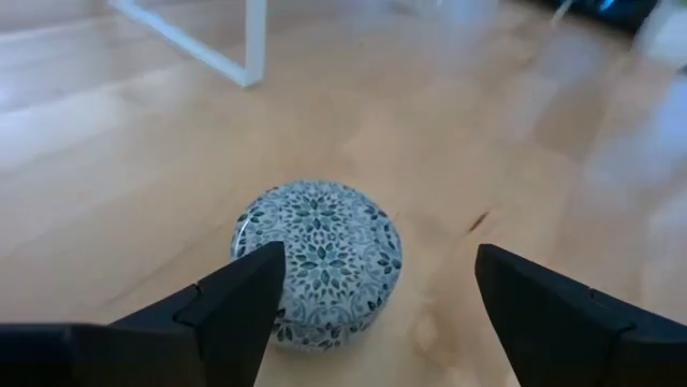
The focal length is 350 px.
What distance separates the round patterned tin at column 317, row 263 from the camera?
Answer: 11.7cm
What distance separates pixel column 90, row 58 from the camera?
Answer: 24.6cm
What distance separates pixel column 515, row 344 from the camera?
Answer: 8.5cm
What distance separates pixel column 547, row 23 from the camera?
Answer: 53.7cm
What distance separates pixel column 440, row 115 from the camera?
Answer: 28.3cm
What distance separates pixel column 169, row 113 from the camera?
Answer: 22.2cm
